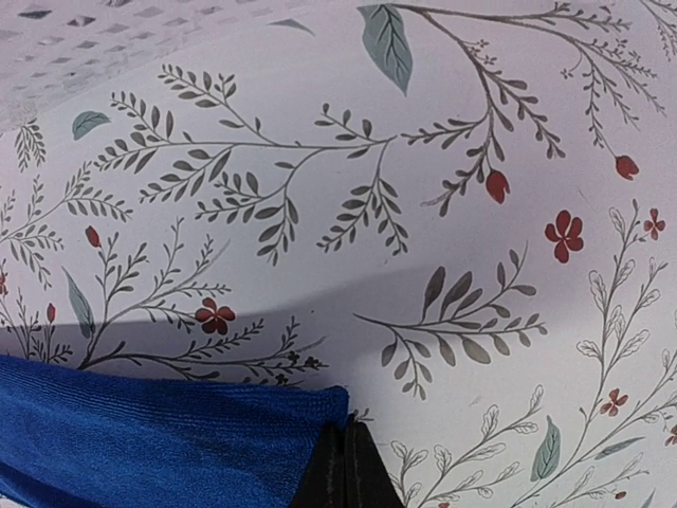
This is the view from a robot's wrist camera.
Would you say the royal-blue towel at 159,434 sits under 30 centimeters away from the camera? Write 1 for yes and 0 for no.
1
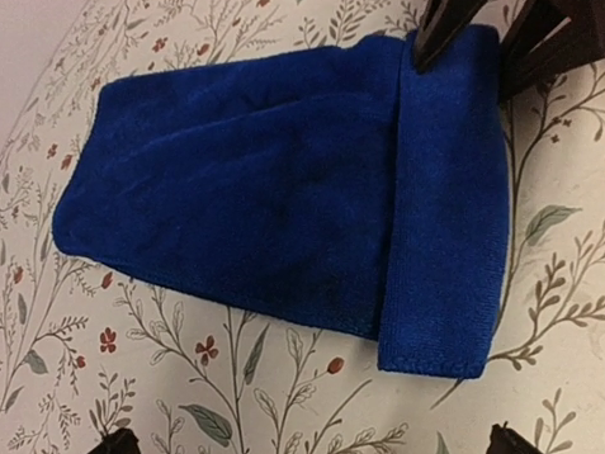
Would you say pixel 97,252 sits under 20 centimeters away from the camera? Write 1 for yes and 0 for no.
0
